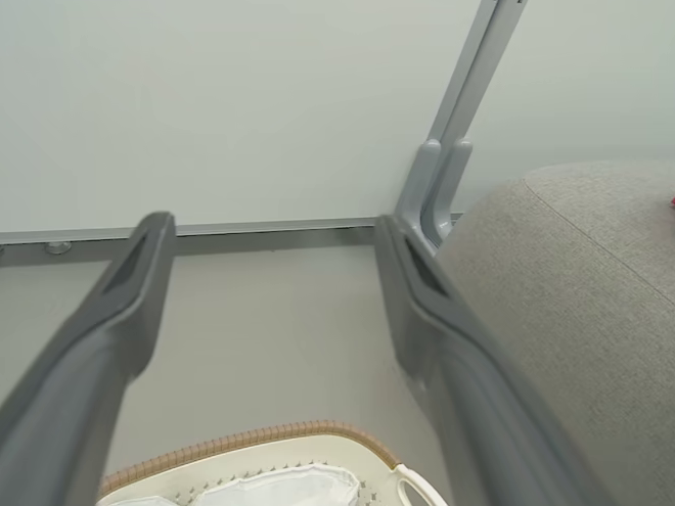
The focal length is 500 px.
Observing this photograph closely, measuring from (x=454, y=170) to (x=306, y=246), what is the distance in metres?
0.29

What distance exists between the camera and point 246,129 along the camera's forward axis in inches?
26.84

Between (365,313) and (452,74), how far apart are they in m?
0.40

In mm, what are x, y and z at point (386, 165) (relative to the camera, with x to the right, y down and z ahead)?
(81, -147, 831)

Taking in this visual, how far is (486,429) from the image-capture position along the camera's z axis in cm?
7.2

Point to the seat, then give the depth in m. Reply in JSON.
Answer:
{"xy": [628, 360], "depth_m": 0.456}

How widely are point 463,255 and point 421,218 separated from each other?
328 mm

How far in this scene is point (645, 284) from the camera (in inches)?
18.50

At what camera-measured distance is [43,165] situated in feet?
1.93

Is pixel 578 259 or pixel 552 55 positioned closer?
pixel 578 259

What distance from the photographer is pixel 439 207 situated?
36.80 inches

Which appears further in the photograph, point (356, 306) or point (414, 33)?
point (356, 306)

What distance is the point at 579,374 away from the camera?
1.605 ft

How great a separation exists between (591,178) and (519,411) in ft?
1.91

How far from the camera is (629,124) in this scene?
1.02m

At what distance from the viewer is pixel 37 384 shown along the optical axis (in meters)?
0.07

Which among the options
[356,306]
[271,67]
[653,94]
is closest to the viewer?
[271,67]

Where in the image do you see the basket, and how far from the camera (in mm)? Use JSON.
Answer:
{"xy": [261, 439], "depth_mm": 443}

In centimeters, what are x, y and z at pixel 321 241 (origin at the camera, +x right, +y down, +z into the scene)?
(-2.8, -2.4, 95.1)
